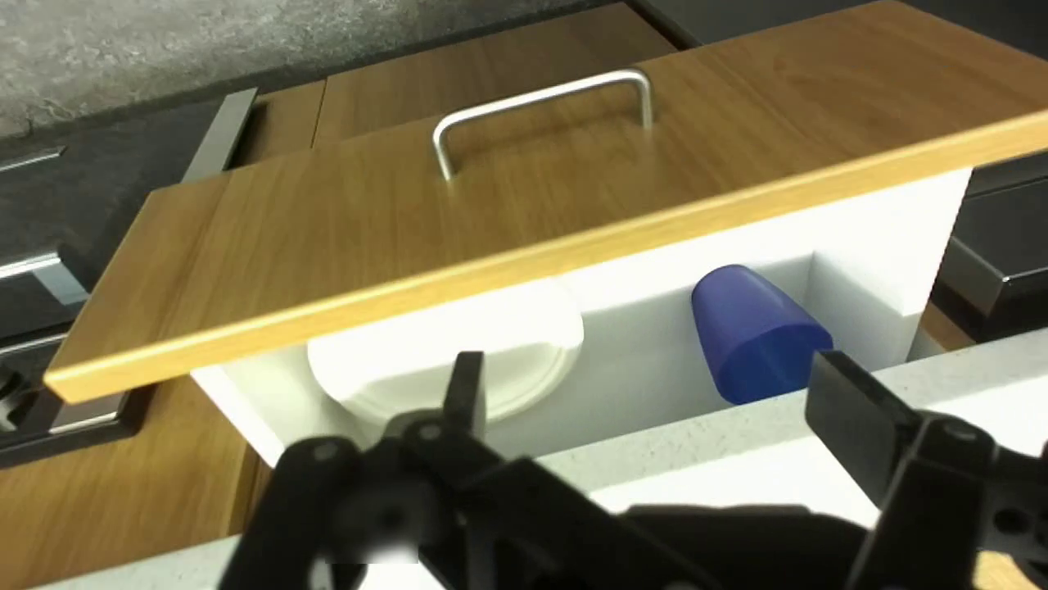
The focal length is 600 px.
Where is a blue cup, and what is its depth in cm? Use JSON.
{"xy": [752, 336], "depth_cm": 33.4}
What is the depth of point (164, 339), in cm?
23.2
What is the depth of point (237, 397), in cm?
30.1
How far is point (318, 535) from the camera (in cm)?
8.9
